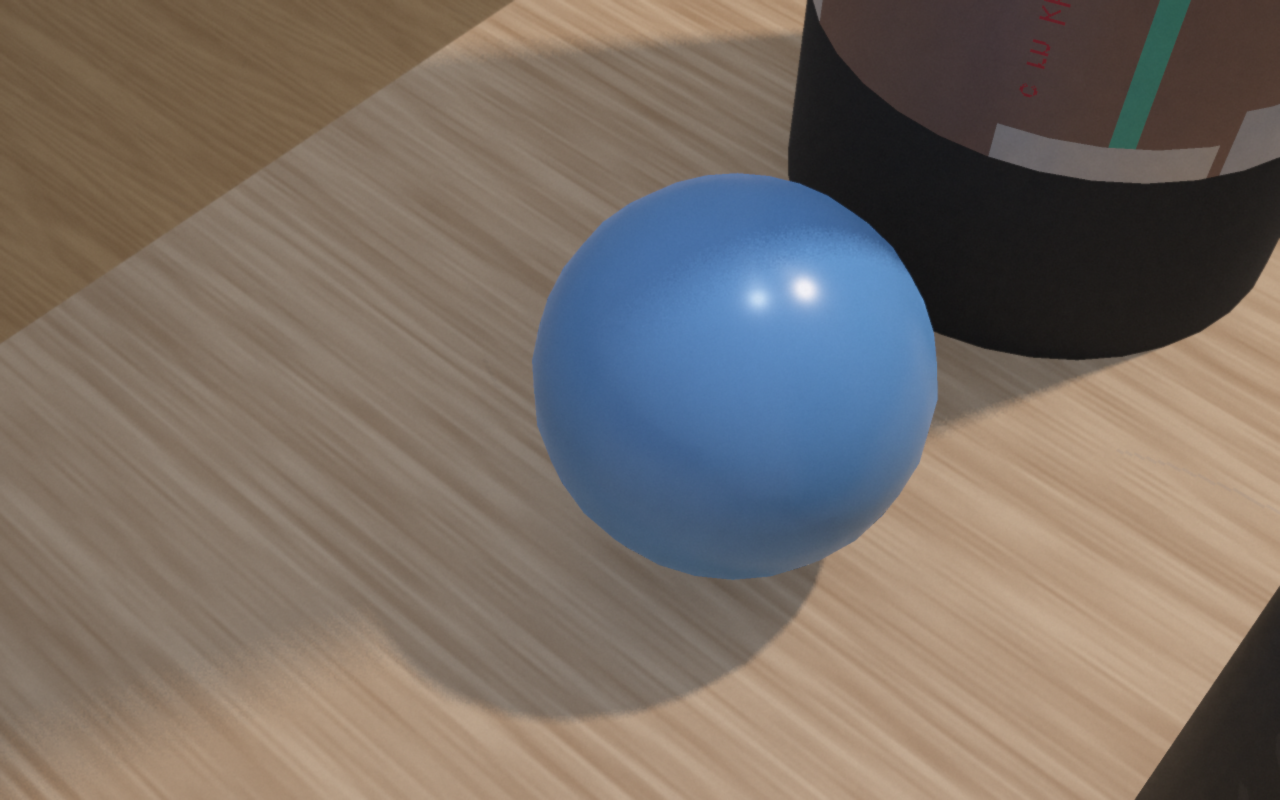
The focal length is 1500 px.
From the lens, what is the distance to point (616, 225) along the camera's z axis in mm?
197

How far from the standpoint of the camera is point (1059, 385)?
0.244m

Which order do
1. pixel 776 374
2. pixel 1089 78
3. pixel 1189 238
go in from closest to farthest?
pixel 776 374 < pixel 1089 78 < pixel 1189 238

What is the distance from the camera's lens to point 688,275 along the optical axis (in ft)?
0.604

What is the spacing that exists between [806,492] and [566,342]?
36 mm

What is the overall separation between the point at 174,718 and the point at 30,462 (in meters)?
0.052

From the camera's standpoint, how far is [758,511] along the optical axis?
0.612ft

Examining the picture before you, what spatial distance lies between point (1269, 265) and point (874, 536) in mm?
94

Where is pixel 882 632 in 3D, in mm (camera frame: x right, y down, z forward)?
(35, 33, 216)

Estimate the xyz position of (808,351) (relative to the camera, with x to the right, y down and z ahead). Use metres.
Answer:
(0.020, -0.006, 0.182)

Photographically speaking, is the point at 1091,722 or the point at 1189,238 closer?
the point at 1091,722

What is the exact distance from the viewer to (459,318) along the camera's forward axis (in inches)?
9.88

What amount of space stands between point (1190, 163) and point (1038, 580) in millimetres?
64

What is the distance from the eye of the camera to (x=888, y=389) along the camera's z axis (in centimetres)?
18.7

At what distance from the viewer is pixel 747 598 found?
219 mm

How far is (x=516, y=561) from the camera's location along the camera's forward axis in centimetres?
22.2

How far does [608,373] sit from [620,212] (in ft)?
0.088

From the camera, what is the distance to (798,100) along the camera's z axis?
0.849ft

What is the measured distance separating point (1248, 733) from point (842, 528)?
0.068 meters

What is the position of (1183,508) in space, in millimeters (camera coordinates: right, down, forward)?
(83, 17, 230)

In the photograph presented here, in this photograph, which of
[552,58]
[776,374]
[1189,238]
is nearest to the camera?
[776,374]

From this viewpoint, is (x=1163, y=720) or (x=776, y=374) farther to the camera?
(x=1163, y=720)

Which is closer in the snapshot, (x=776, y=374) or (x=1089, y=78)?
(x=776, y=374)
